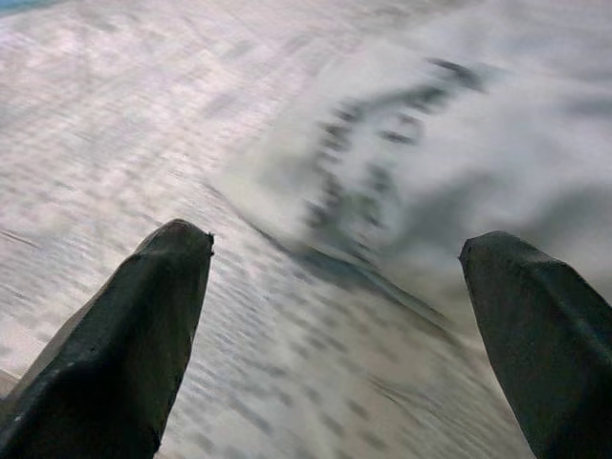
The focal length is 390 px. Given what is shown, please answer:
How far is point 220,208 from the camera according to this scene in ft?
1.011

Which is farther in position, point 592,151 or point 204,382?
point 204,382

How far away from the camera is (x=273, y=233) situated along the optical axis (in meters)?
0.286

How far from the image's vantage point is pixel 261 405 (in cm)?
20.1

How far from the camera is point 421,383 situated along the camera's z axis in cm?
21.6

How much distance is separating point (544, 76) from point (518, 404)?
6.39 inches

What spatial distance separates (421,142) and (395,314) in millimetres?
111

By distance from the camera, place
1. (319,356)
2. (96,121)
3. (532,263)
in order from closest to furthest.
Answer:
(532,263), (319,356), (96,121)

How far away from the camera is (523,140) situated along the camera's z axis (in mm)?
161

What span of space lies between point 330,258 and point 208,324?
0.306 feet

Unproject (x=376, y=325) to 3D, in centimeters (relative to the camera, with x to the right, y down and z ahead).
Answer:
(4.3, 6.1, 24.0)

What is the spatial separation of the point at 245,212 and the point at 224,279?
0.066 m

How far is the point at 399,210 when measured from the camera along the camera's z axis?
20.2 cm

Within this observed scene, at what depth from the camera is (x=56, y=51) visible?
1.782ft

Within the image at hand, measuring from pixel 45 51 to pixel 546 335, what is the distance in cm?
67.7

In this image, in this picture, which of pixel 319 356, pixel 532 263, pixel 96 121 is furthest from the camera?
pixel 96 121

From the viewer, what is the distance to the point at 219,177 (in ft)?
1.114

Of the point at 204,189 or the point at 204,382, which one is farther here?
the point at 204,189

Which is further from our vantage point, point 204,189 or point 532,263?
point 204,189

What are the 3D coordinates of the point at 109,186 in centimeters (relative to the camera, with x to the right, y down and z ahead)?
(-16.4, -3.3, 32.4)

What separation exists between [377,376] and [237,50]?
511 millimetres

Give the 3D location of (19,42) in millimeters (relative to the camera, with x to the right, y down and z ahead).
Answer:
(-414, -265, 563)

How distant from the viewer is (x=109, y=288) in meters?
0.066
